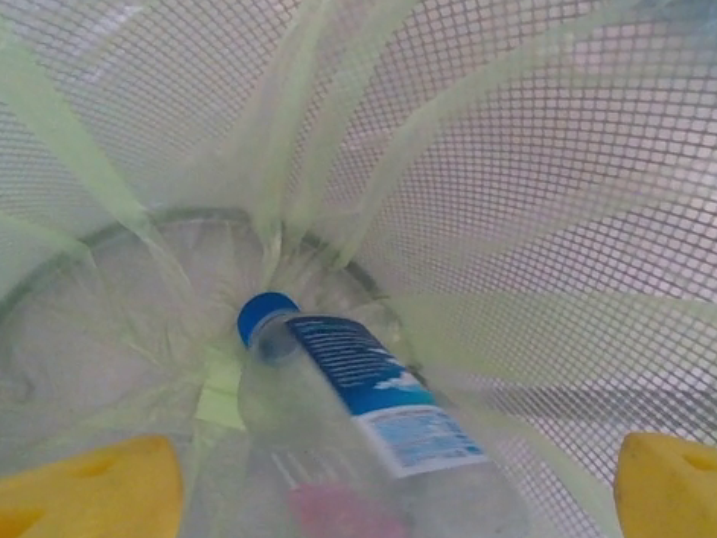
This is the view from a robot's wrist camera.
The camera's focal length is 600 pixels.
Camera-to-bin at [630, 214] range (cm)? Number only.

15.0

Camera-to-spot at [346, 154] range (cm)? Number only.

20.1

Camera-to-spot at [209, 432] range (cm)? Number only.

29.1

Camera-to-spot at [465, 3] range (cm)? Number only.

12.5

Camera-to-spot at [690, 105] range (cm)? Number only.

11.9

